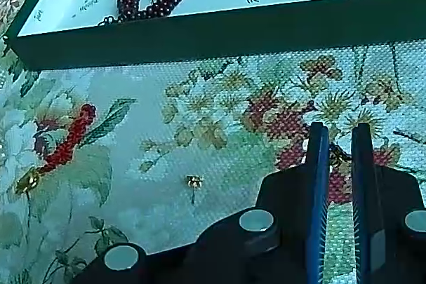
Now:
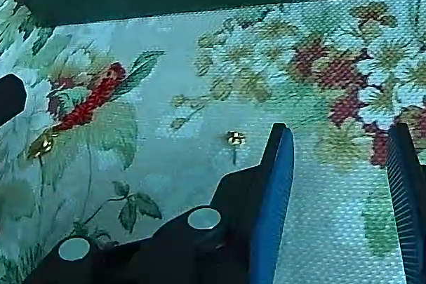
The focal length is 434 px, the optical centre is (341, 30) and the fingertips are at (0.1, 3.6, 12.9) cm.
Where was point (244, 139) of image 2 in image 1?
[201, 183]
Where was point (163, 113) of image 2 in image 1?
[134, 156]
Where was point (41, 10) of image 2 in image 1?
[27, 56]
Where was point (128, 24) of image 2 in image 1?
[104, 72]
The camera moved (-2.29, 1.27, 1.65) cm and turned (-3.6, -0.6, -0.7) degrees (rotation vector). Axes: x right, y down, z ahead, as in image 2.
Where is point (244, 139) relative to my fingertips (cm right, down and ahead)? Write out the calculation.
In image 1: (201, 183)
Lens distortion: too large to triangulate
Estimated depth: about 17.2 cm
Right of the camera: about -4.0 cm
Down from the camera: about 4.5 cm
Offset = (right, down, depth) - fingertips = (-4.0, 4.5, 17.2) - (0.1, 3.6, 12.9) = (-4.1, 0.9, 4.3) cm
Would the fingertips close on that exact spot? no
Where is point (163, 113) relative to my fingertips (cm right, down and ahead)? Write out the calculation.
In image 1: (134, 156)
Lens distortion: too large to triangulate
Estimated depth: about 18.7 cm
Right of the camera: about -8.2 cm
Down from the camera: about 3.9 cm
Offset = (right, down, depth) - fingertips = (-8.2, 3.9, 18.7) - (0.1, 3.6, 12.9) = (-8.3, 0.3, 5.8) cm
Would the fingertips close on that exact spot? no
